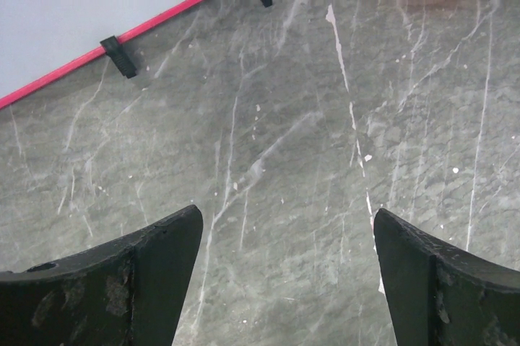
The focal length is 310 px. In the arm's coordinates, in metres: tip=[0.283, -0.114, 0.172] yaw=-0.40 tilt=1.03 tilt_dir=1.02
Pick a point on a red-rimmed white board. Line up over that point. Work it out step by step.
Red-rimmed white board: pixel (50, 32)
Spot straight below the gripper: (253, 212)
Offset right in the image: about -0.168 m
Offset up in the image: about 0.140 m
Image right, in the arm's axes = (cos(yaw), sin(yaw)) = (cos(-0.40), sin(-0.40)) = (0.921, -0.389)
Image up, in the arm's axes = (-sin(yaw), cos(yaw)) = (0.389, 0.921)
Move = offset right * image right + offset up * image up = -0.168 * (0.921, -0.389) + 0.140 * (0.389, 0.921) = (-0.100, 0.194) m
New position = tip + move = (0.283, -0.114) + (-0.100, 0.194) = (0.183, 0.080) m
Distance to move = sqrt((-0.100)^2 + 0.194^2) = 0.218 m
Already lined up (within 0.02 m)? 0.218 >= 0.02, so no
